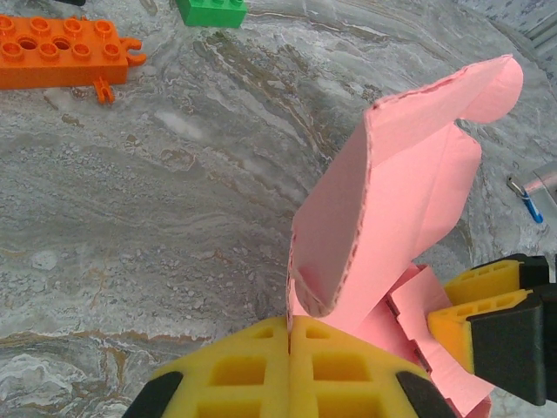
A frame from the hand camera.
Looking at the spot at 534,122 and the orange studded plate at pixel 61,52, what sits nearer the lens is the orange studded plate at pixel 61,52.
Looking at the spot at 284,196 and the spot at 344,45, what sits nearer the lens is the spot at 284,196.
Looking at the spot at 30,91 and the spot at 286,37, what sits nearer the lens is the spot at 30,91.
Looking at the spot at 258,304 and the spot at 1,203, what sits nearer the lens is the spot at 1,203.
